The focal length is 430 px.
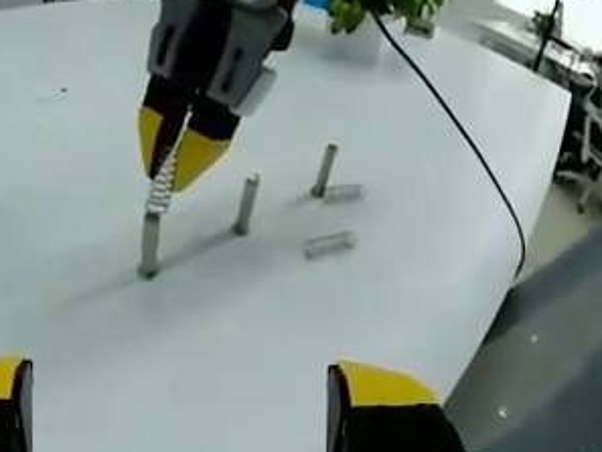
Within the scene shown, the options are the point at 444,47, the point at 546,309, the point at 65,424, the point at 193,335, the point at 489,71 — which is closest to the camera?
the point at 65,424

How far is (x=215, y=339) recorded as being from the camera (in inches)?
11.38

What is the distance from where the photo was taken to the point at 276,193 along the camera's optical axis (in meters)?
0.44

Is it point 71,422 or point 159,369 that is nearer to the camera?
point 71,422

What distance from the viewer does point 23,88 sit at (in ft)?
1.61

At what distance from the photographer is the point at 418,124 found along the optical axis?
2.318 feet

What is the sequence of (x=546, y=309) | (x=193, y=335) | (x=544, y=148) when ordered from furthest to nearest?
1. (x=544, y=148)
2. (x=546, y=309)
3. (x=193, y=335)

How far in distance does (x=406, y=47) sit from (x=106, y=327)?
1213 millimetres

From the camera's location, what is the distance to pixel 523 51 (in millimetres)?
2903

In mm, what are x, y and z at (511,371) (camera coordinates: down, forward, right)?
(136, 350, 202)

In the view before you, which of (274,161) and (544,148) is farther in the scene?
(544,148)

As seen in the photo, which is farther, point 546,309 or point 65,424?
point 546,309

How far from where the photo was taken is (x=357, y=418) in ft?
0.29

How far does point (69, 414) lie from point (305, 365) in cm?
15.8

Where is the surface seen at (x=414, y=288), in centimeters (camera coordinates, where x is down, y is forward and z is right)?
(5.8, 38.5, 10.6)

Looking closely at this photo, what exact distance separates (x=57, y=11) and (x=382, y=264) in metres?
0.97

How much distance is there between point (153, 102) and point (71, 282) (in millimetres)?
149

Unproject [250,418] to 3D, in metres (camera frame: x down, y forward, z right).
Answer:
(0.121, 0.250, -0.025)

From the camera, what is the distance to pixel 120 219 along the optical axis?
1.150ft

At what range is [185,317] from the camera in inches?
11.63

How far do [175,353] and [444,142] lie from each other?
558mm

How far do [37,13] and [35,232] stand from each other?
821 mm

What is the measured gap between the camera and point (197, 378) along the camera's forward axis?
10.29 inches
